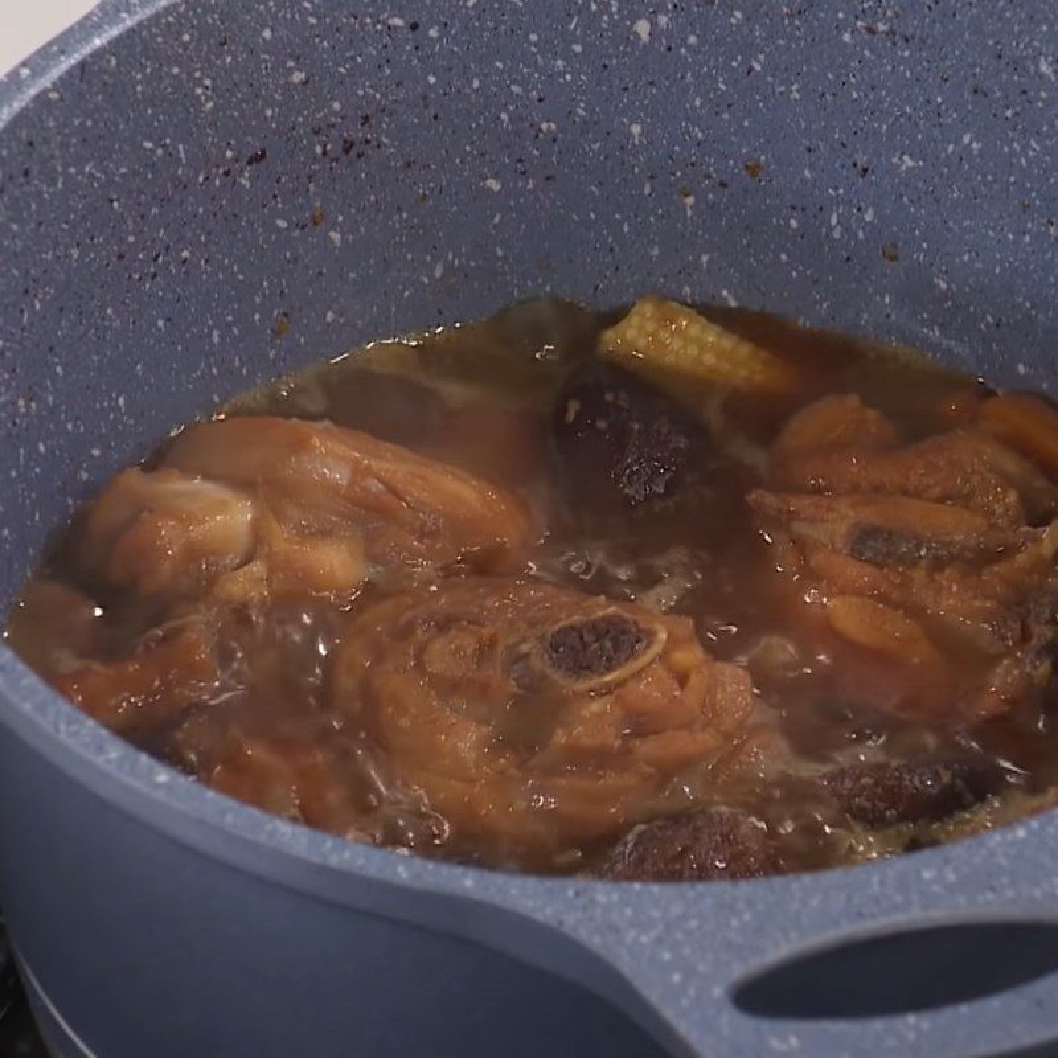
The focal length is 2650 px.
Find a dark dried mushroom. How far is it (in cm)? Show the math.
Position in the image: (911, 790)
Opposite edges: (832, 795), (1005, 783)
Apparent size = √((1005 − 832)² + (795 − 783)²) = 173 px
Physical size ≈ 3.6 cm
Depth = focal length × physical size / apparent size = 2650 × 3.6 / 173 = 55.1 cm
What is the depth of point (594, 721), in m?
0.545
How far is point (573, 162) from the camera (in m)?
0.661
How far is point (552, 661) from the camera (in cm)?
55.0
